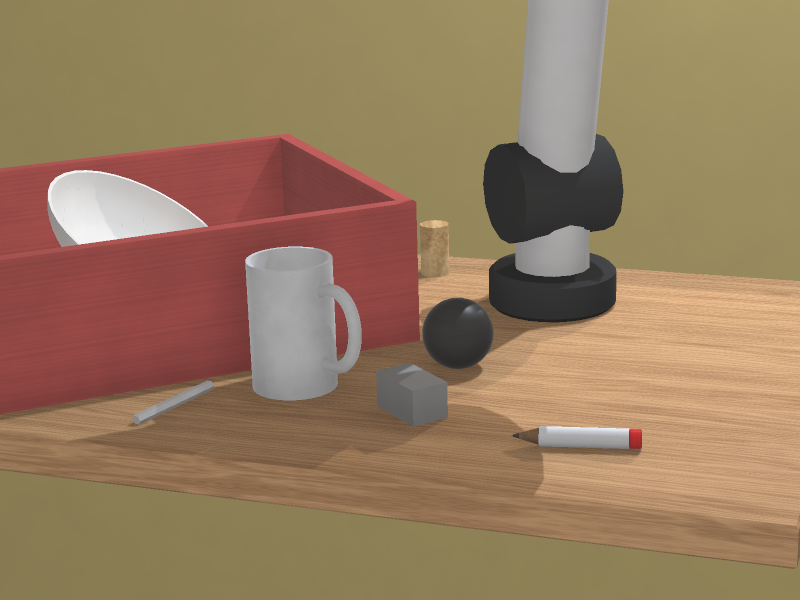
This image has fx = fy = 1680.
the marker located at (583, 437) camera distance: 3.9 ft.
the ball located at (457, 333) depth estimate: 4.3 ft.
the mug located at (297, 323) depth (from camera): 4.2 ft.
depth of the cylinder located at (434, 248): 5.1 ft.
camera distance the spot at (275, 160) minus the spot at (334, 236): 0.9 ft.
